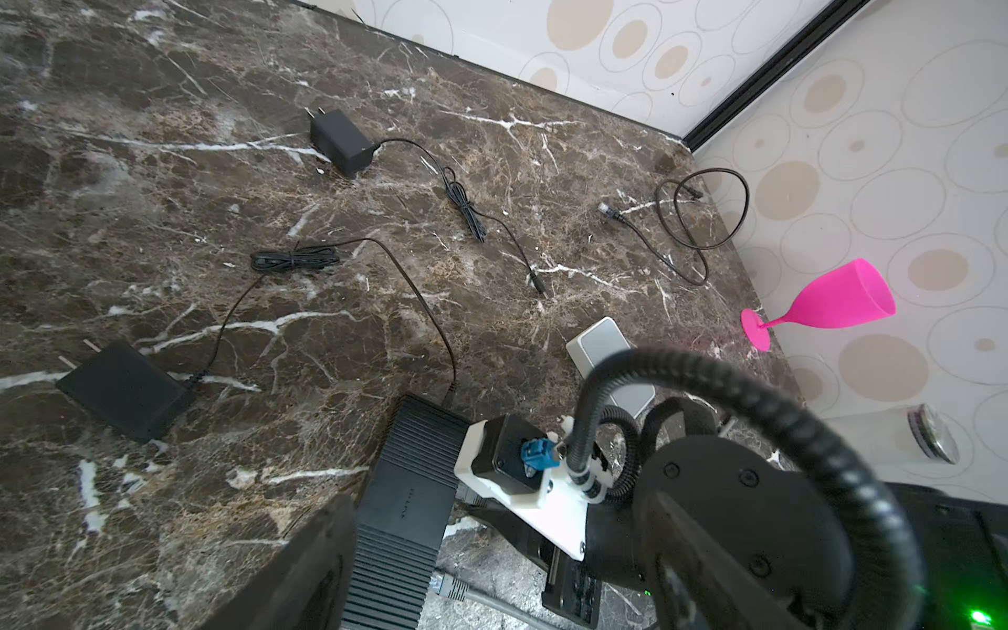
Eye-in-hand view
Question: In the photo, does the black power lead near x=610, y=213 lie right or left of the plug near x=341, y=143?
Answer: right

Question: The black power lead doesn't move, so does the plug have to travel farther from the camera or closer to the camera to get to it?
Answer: farther

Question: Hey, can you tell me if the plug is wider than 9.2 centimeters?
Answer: no

